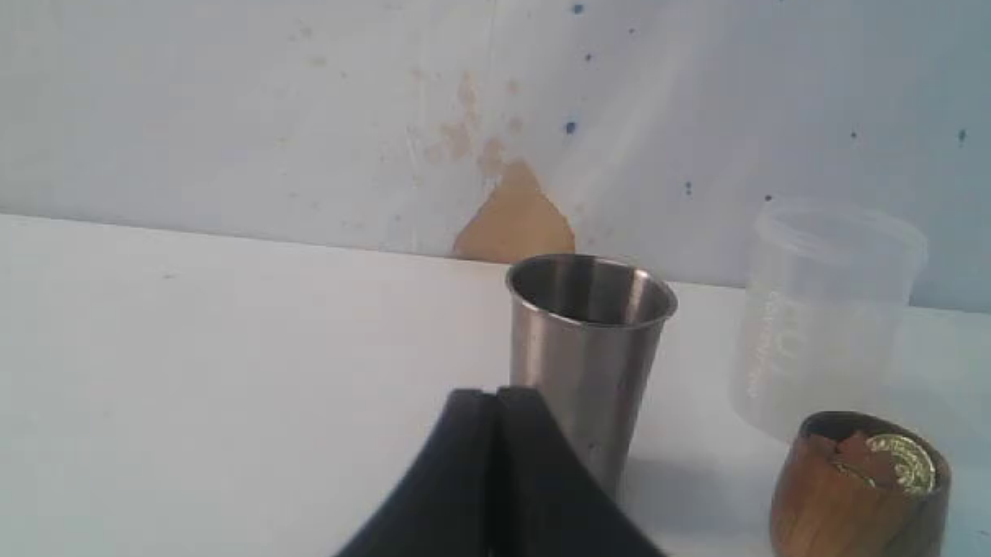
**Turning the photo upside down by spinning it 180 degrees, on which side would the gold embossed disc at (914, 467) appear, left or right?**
left

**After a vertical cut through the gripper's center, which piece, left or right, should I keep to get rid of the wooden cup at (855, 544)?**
left

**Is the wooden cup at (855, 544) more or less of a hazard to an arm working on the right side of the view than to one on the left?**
more

